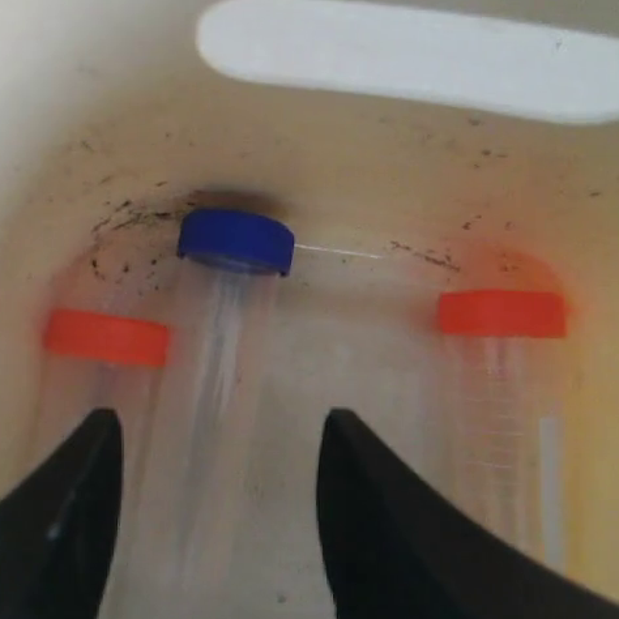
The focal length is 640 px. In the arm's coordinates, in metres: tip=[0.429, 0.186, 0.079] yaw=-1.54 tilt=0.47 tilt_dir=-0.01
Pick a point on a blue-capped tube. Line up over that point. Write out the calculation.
Blue-capped tube: pixel (220, 327)
Where the gripper would land: (216, 418)
Gap right in the picture ≈ 0.001 m
Gap up in the picture ≈ 0.027 m
Picture right, in the arm's axes = (cos(yaw), sin(yaw)) = (cos(-1.54), sin(-1.54)) = (0.031, -1.000)
Picture up, in the arm's axes = (-sin(yaw), cos(yaw)) = (1.000, 0.031)
Move = gap right × picture right + gap up × picture up = 0.001 × (0.031, -1.000) + 0.027 × (1.000, 0.031) = (0.027, 0.000) m
Goal = tip + move = (0.429, 0.186) + (0.027, 0.000) = (0.456, 0.186) m
Length of the move = √(0.027² + 0.000²) = 0.027 m
Lined up before moving (within 0.02 m)? 0.027 ≥ 0.02, so no
